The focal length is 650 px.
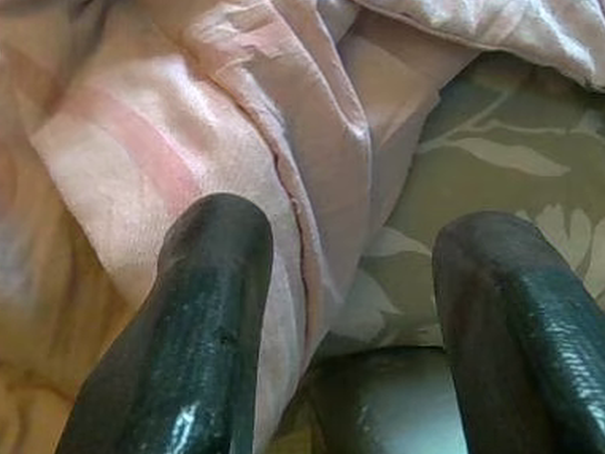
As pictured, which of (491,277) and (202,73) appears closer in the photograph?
(491,277)

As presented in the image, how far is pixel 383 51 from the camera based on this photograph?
216 millimetres

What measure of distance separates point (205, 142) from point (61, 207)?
56mm

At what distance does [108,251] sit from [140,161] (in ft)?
0.091

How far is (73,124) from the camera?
18.7 cm

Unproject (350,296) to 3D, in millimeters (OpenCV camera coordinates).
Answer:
(19, 28, 260)

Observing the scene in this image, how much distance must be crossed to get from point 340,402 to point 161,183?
5.71 inches

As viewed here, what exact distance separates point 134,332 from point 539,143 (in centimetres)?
22.2

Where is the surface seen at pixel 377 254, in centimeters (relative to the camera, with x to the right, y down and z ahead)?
(2.9, 1.1, 25.4)

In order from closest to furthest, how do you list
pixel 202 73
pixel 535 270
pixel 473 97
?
1. pixel 535 270
2. pixel 202 73
3. pixel 473 97

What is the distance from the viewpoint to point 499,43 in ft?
0.717

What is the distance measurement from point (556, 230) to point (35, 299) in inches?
7.70

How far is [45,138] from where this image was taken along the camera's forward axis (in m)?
0.190

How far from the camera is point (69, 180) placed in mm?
175

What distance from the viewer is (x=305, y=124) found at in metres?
0.191

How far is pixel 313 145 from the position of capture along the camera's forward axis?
0.193 metres

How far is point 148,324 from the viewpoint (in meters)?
0.067

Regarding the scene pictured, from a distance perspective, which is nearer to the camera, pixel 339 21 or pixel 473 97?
pixel 339 21

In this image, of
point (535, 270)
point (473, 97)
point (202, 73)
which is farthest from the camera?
point (473, 97)

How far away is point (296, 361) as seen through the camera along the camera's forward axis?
201 mm

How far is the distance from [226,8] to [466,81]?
0.109 meters

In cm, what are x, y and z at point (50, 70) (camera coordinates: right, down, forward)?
(-7.9, -4.9, 19.9)
